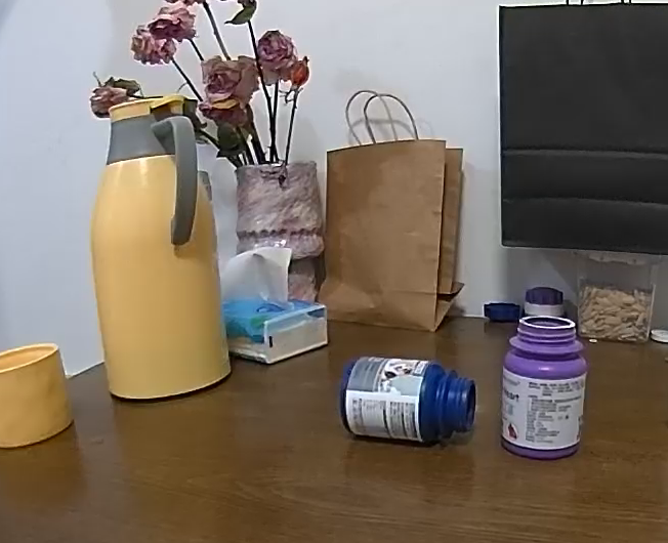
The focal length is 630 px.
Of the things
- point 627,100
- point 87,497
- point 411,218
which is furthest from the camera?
point 411,218

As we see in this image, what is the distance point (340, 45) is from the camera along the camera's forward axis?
0.945 m

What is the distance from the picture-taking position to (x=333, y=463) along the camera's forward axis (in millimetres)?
452

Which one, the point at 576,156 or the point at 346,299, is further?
the point at 346,299

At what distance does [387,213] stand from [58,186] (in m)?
0.743

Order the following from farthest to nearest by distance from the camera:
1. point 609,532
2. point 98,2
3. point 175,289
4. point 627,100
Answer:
1. point 98,2
2. point 627,100
3. point 175,289
4. point 609,532

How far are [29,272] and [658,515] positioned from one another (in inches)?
52.26

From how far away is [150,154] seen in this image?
618 mm

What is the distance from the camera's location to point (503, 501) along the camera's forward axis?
1.223 feet

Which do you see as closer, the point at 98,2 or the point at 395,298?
the point at 395,298

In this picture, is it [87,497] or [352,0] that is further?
[352,0]

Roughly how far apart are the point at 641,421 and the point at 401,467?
22.8cm

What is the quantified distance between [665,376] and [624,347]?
11.9cm

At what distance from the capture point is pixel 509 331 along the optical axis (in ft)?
2.722

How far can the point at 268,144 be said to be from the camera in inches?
37.26

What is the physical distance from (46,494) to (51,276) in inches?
37.14

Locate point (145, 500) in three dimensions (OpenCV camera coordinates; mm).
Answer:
(-137, 153, 412)

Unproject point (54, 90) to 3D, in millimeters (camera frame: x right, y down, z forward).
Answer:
(-584, -407, 1202)

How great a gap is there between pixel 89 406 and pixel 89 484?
20.0 cm

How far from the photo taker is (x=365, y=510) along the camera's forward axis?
1.240 ft

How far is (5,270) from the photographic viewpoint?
1.340 metres

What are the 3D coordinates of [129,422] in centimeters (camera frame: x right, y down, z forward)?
(-19.9, 13.4, 57.2)

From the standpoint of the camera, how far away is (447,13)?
86.9cm
